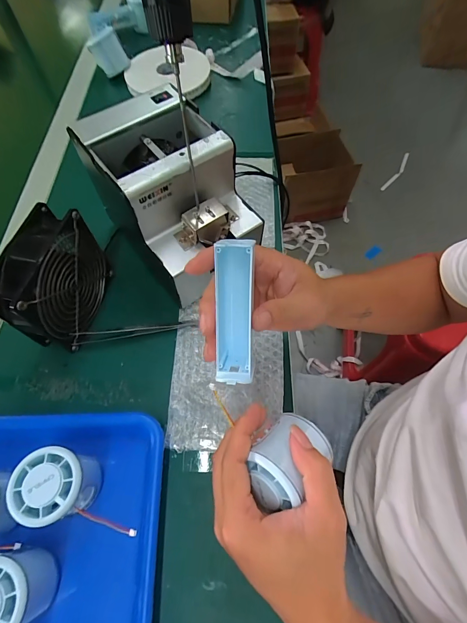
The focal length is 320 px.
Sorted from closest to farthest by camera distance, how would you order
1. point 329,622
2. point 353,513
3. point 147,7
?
point 329,622 → point 147,7 → point 353,513

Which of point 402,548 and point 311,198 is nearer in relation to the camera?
point 402,548

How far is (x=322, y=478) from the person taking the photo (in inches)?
8.30

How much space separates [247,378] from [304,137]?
127.3cm

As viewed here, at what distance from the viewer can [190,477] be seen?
0.32m

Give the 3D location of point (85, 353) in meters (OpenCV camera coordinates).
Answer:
(-0.173, 0.049, 0.374)

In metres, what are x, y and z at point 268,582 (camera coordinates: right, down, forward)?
(0.022, 0.167, 0.198)

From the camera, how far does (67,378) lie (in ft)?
1.19

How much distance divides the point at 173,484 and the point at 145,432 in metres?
0.06

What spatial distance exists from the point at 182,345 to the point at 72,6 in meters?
1.41

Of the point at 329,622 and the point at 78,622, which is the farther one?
the point at 78,622

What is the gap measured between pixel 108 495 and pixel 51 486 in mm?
75

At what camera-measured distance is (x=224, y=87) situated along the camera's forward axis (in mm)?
623

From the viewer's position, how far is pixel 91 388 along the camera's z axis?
35.7cm

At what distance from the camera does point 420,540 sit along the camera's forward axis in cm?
27.9

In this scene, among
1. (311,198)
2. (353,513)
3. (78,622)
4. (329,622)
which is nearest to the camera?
(329,622)

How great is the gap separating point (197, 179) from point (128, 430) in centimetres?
26.4

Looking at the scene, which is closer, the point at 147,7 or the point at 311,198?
the point at 147,7

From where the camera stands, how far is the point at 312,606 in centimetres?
19.6

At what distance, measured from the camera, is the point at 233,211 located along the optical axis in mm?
363

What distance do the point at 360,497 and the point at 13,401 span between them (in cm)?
39.8

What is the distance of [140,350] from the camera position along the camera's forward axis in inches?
14.90

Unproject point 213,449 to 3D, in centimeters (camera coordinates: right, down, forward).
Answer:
(-2.1, 14.1, 32.8)
